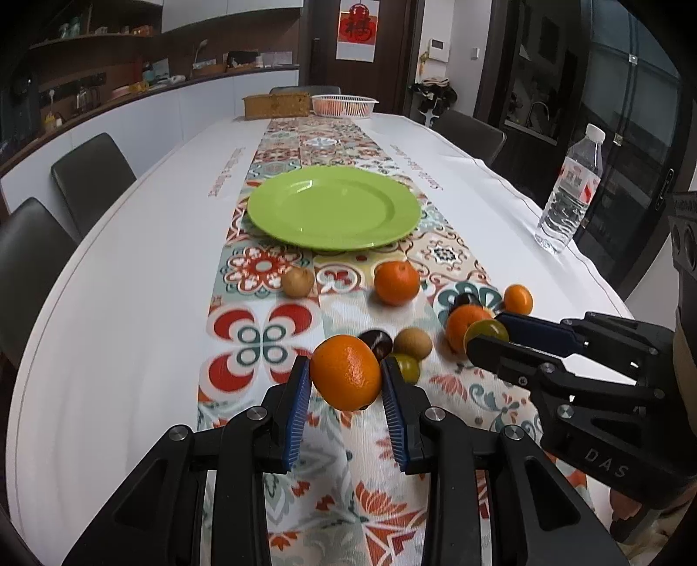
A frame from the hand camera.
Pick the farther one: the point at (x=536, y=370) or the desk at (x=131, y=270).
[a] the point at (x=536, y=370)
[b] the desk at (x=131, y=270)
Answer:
[b]
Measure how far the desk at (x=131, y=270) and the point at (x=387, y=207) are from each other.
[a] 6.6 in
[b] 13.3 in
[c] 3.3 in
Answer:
[b]
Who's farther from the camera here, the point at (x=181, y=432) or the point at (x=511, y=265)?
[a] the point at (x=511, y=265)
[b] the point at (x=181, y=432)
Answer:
[a]
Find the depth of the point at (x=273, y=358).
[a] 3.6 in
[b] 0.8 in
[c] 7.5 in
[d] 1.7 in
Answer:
[c]
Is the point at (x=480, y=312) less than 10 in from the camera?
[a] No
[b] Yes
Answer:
[b]
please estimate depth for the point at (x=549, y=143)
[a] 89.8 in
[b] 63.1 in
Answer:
[b]
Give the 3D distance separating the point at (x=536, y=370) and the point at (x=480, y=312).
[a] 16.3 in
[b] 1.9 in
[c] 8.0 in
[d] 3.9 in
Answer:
[d]
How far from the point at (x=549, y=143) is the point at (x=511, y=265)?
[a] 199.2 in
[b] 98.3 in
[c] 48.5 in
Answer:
[b]
